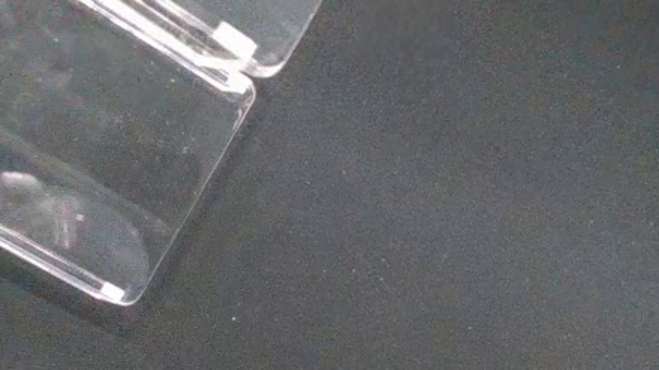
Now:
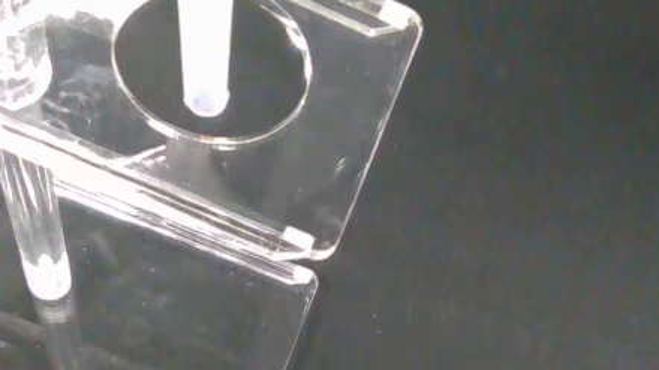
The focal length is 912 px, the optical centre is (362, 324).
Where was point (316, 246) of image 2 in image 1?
[258, 56]
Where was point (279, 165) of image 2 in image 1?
out of view
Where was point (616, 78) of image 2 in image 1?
out of view
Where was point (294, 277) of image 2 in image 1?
[228, 83]
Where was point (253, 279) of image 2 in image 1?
[178, 75]
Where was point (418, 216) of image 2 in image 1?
[385, 36]
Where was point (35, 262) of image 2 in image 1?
out of view
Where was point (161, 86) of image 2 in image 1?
out of view
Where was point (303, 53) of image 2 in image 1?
out of view
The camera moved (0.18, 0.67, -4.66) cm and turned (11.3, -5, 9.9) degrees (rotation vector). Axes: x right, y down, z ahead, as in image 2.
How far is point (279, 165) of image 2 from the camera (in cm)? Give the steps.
Match in image 1: out of view, so can't triangulate
Depth by eye ~ 21.3 cm
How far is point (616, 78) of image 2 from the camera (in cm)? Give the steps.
Match in image 1: out of view, so can't triangulate
Depth by eye ~ 47.8 cm
